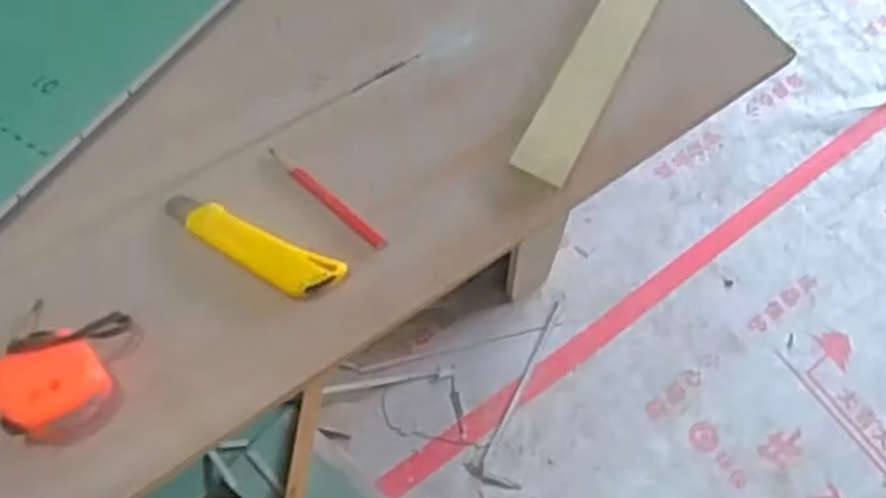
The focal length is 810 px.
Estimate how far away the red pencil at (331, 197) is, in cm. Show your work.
Edges: (269, 149), (383, 246)
Physical span across the line of sight ≈ 12.7 cm
Span in the image = √((383 − 269)² + (246 − 149)²) = 150 px
Distance = focal length × physical span ÷ span in the image = 810 × 12.7 ÷ 150 = 68.6 cm
